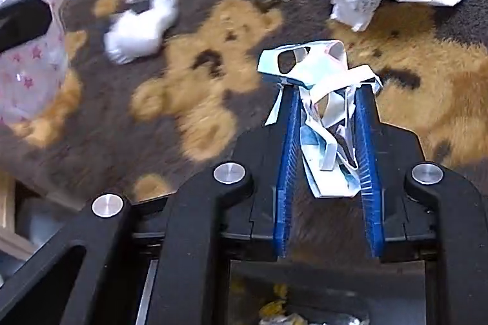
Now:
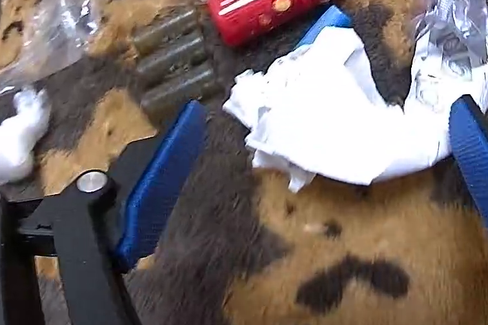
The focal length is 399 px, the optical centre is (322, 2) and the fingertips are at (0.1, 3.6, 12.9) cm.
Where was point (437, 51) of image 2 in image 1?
out of view
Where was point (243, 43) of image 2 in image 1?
out of view
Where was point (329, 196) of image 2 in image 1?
[375, 36]
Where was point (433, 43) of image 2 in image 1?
out of view
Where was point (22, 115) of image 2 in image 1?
[157, 8]
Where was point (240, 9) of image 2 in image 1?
out of view
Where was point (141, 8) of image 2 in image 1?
out of view
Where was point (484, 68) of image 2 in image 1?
out of view
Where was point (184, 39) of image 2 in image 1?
out of view
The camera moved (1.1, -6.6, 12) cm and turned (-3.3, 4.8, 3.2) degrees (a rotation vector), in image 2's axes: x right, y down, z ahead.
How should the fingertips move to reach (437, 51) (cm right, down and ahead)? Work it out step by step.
Same point in image 1: out of view, so can't triangulate
Depth by eye ≈ 15.0 cm
Right of the camera ≈ 4.5 cm
Down from the camera ≈ 1.9 cm
Offset = (right, down, depth) - fingertips = (4.5, 1.9, 15.0) - (0.1, 3.6, 12.9) = (4.4, -1.7, 2.1) cm
Would the fingertips close on that exact spot? no
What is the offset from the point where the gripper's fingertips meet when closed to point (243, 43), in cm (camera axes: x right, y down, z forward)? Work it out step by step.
Same point in image 1: out of view, so can't triangulate
Depth by eye ≈ 18.7 cm
Right of the camera = (x - centre x) * depth / focal length = (243 - 322) * 18.7 / 399 = -3.7 cm
Down from the camera = (y - centre y) * depth / focal length = (43 - 2) * 18.7 / 399 = 1.9 cm
Offset = (right, down, depth) - fingertips = (-3.7, 1.9, 18.7) - (0.1, 3.6, 12.9) = (-3.8, -1.7, 5.8) cm
Would the fingertips close on that exact spot? no
